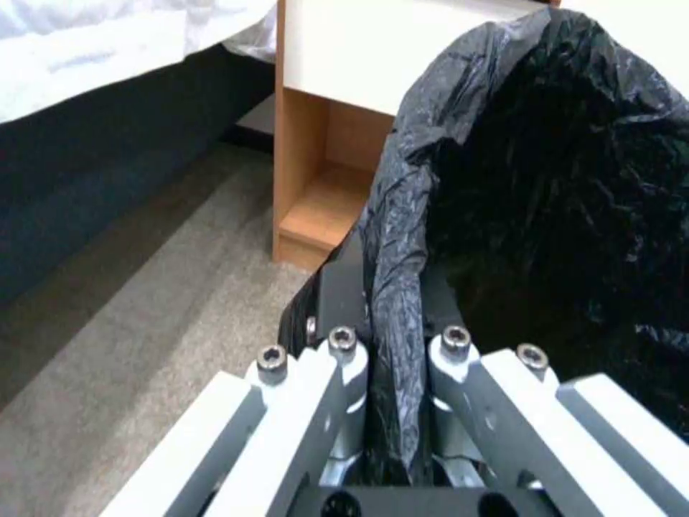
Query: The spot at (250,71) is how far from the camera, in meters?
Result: ~0.703 meters.
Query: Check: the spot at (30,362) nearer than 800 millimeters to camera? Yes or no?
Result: Yes.
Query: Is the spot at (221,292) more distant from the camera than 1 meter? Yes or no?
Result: No.
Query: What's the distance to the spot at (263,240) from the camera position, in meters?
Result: ~0.796 meters.
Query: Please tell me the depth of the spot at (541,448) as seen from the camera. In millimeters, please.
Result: ~62 millimeters.
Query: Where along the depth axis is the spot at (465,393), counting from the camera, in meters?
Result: ~0.083 meters.
